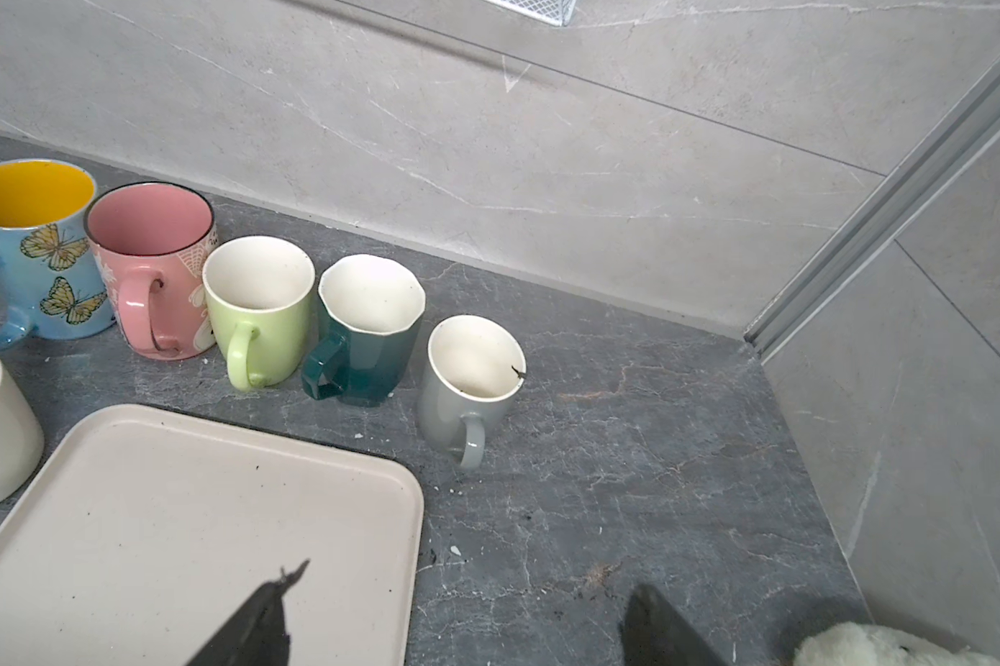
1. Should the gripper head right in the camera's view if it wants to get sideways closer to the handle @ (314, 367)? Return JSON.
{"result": "no"}
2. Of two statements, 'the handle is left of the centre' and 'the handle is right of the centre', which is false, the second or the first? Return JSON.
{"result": "the second"}
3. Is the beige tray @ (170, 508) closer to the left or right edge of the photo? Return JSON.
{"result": "left"}
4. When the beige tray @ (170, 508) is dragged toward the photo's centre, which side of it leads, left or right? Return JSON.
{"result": "right"}
